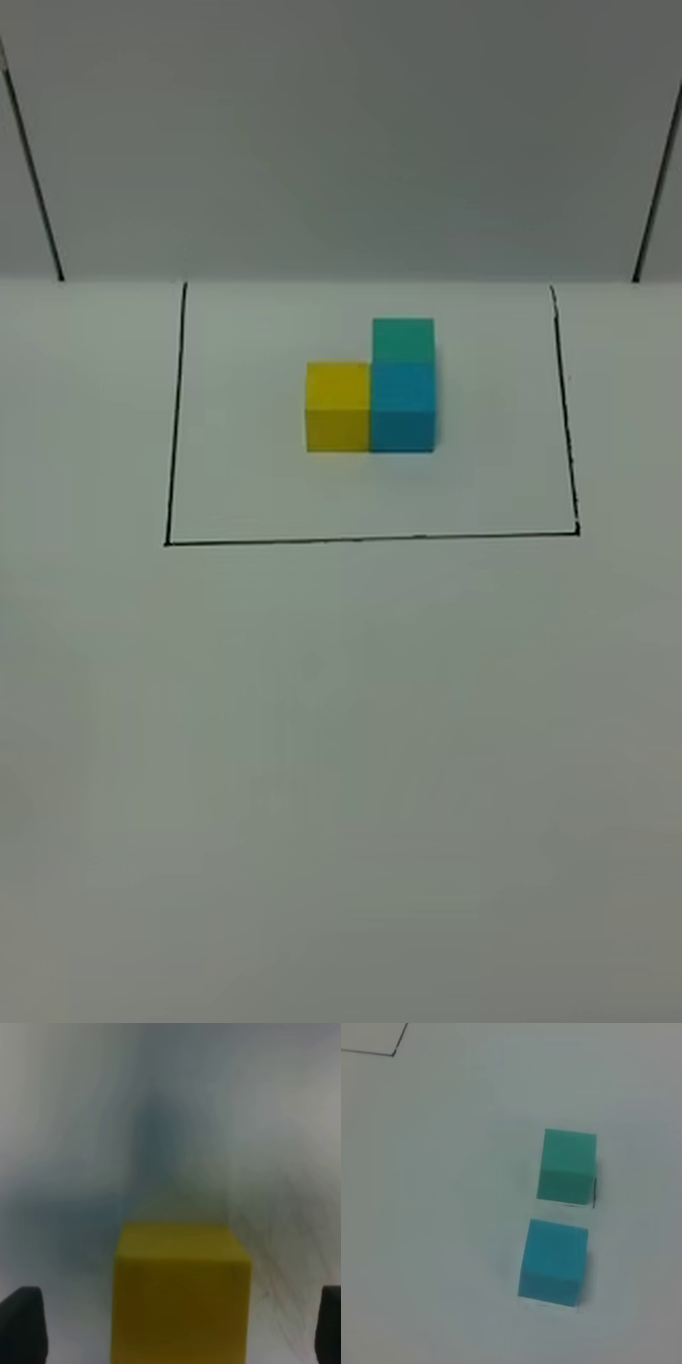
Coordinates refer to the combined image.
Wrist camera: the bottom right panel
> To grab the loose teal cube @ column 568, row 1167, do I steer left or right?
right
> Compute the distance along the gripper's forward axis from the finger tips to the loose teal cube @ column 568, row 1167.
~0.281 m
